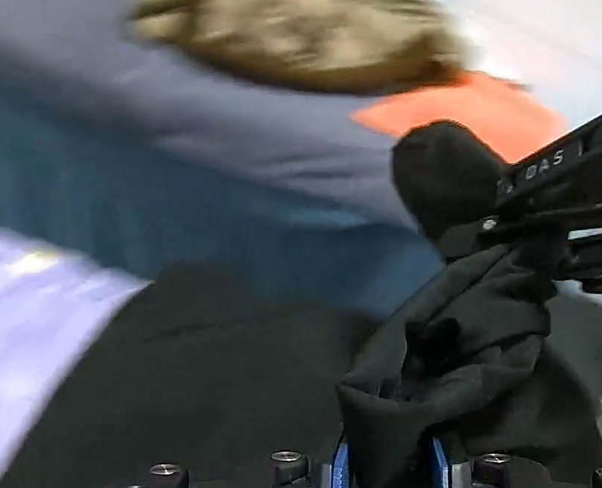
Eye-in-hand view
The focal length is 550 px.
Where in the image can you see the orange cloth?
468,108
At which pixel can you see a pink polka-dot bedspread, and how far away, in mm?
This photo doesn't show any pink polka-dot bedspread.
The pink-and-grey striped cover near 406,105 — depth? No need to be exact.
No pink-and-grey striped cover in view, so I can't say.
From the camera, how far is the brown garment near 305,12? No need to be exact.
929 mm
